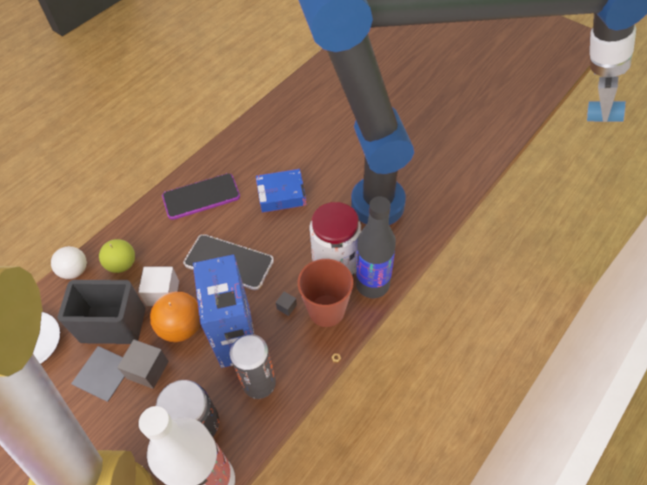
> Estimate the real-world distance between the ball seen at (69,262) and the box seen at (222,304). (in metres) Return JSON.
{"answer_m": 0.351}
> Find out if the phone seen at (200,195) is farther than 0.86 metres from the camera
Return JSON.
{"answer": true}
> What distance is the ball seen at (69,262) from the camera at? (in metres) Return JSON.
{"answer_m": 1.014}
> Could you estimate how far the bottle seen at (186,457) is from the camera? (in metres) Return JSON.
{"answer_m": 0.667}
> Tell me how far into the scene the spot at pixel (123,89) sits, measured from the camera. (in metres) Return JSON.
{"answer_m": 2.661}
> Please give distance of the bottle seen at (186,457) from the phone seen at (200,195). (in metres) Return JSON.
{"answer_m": 0.586}
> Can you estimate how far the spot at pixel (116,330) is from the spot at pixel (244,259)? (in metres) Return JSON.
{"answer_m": 0.248}
